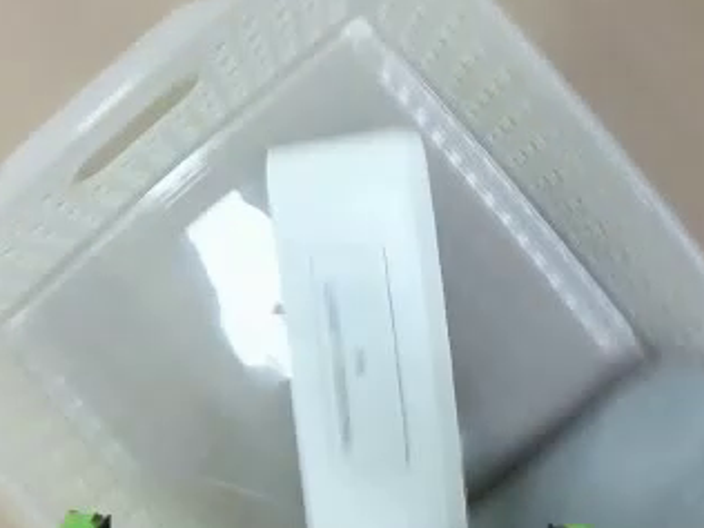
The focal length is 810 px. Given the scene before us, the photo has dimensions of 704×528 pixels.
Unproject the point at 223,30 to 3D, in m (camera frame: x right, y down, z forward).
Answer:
(-0.040, -0.076, 0.250)

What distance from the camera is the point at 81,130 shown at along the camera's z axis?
23.5 cm

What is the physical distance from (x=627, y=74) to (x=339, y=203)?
0.498ft

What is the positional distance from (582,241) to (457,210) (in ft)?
0.16

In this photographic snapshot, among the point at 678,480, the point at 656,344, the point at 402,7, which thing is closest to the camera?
the point at 678,480

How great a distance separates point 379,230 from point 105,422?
0.14 metres

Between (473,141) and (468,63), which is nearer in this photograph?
(468,63)

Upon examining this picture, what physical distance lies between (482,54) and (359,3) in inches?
2.12

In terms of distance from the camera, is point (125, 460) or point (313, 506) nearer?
point (313, 506)

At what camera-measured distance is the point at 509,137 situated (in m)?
0.29

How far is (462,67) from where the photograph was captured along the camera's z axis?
0.28 m

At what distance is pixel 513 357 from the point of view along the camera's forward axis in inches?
12.10

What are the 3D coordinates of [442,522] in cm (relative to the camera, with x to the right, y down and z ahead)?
(2.8, 7.8, 23.5)

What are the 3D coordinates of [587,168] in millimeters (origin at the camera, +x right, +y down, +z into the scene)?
(80, -33, 266)

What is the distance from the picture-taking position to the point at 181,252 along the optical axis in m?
0.30

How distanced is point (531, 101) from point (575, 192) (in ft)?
0.13

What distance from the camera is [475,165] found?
1.015ft

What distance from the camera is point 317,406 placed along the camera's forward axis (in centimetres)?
23.7

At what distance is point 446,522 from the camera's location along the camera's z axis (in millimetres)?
236

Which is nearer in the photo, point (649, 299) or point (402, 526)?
point (402, 526)

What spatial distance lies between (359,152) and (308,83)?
77 millimetres

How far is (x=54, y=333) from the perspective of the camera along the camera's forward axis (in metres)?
0.30

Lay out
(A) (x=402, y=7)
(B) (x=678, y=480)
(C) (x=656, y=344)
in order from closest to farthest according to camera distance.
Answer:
(B) (x=678, y=480) → (A) (x=402, y=7) → (C) (x=656, y=344)
